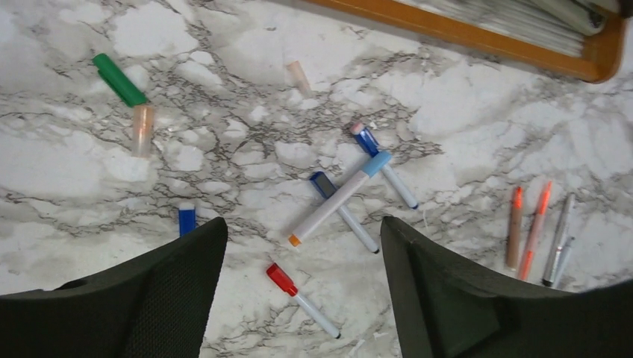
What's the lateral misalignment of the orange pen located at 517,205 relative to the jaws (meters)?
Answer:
0.251 meters to the right
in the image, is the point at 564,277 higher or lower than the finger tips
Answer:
lower
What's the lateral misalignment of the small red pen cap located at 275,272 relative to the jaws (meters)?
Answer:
0.031 meters to the left
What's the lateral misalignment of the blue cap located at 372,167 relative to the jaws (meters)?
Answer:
0.058 meters to the right
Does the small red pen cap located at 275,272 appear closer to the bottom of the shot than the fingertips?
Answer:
yes
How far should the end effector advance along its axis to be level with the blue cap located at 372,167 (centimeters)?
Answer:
12.1 centimeters
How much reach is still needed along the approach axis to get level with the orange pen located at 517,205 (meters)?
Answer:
0.147 meters
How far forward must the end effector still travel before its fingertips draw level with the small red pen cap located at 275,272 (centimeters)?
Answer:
4.1 centimeters
